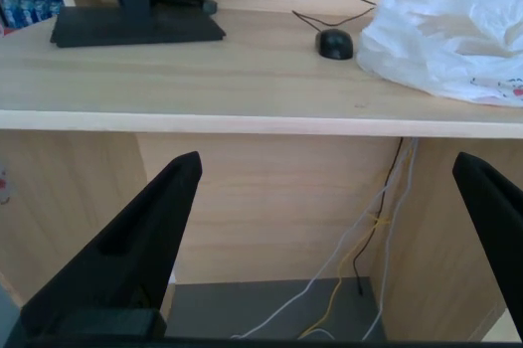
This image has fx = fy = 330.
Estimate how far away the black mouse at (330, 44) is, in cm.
48.6
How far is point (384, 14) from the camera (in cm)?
35.3
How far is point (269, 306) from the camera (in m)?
1.159
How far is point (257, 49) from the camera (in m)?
0.486
